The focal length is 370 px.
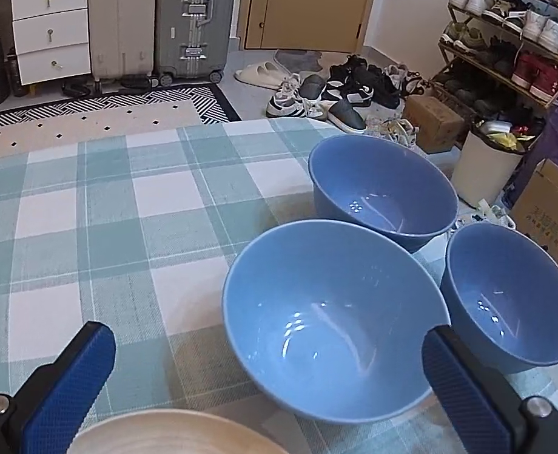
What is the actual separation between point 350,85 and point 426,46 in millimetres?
805

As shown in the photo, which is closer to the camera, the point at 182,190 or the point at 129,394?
the point at 129,394

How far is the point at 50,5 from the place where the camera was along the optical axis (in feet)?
4.387

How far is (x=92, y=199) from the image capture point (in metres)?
0.469

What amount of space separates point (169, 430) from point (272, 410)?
0.339 feet

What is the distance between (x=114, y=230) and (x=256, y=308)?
22.3cm

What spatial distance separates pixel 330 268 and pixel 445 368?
29.0 cm

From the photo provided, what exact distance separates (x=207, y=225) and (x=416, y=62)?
8.426ft

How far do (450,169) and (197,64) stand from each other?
1.482m

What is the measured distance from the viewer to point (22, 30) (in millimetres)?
1348

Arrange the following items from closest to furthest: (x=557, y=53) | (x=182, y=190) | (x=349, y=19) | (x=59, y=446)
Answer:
(x=59, y=446) < (x=182, y=190) < (x=557, y=53) < (x=349, y=19)

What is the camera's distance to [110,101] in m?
1.706

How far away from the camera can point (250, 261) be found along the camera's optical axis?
1.079ft

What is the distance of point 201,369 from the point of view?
1.106ft

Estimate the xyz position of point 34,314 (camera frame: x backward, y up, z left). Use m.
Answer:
(-0.331, -0.097, 0.261)

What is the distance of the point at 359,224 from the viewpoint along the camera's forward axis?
381 millimetres

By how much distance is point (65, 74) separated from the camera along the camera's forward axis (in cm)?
164.0

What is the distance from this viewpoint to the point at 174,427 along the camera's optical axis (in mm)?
254

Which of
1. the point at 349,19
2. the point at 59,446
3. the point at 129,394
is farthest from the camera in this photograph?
the point at 349,19

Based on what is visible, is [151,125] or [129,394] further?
[151,125]

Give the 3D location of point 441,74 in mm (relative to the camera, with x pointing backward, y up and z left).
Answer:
(-1980, 915, -999)

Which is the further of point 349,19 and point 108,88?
point 349,19

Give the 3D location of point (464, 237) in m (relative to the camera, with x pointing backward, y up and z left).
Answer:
(-0.404, -0.013, -0.221)
